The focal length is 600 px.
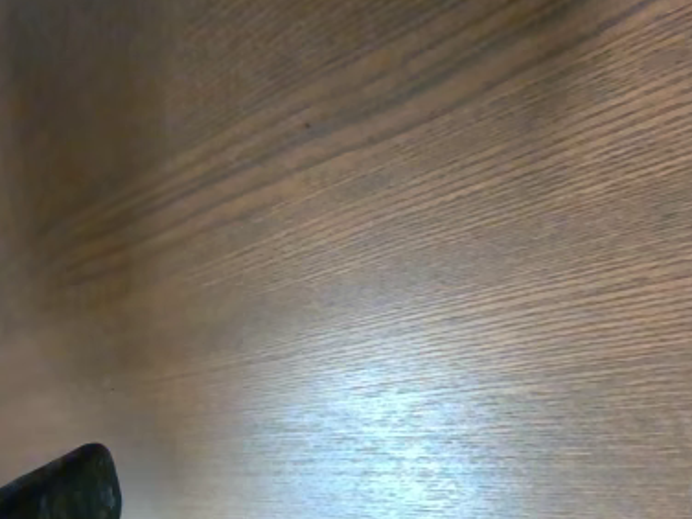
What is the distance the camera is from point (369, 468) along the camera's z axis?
28.7 cm

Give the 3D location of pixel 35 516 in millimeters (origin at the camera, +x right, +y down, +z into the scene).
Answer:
(-38, 32, 79)

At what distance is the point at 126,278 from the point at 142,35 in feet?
0.457

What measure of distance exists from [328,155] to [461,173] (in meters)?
0.056

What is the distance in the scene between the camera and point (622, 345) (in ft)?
0.611

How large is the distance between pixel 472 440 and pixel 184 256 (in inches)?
6.53

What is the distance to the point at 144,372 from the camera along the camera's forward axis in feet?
1.238

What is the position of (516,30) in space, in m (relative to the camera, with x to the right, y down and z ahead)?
(0.050, -0.067, 0.171)

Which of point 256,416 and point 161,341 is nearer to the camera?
point 256,416

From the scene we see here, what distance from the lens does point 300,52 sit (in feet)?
0.723

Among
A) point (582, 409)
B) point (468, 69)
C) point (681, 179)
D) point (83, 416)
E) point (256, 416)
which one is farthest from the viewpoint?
point (83, 416)

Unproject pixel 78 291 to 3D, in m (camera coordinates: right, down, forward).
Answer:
(-0.163, 0.020, 0.388)

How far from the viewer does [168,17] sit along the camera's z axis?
25.4 centimetres

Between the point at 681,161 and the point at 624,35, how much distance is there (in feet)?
0.124

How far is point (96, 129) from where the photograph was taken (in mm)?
312

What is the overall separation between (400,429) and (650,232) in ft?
0.469

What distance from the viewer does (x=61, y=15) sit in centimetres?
29.5

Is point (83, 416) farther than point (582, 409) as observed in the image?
Yes

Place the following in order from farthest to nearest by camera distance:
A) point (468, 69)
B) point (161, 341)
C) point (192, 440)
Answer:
point (192, 440) > point (161, 341) > point (468, 69)

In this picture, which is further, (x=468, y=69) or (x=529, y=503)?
(x=529, y=503)

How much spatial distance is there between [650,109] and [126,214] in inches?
10.23

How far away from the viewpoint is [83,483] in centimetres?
9.0

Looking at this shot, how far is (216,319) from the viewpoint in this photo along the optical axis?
31.3 cm
